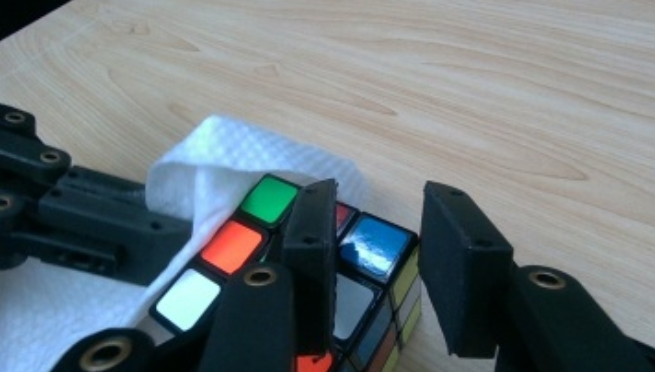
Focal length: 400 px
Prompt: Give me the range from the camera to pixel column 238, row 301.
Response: about 6.1 cm

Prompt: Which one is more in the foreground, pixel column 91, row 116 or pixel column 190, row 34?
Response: pixel column 91, row 116

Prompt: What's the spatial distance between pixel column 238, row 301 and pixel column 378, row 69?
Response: about 21.5 cm

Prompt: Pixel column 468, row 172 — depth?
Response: about 18.6 cm

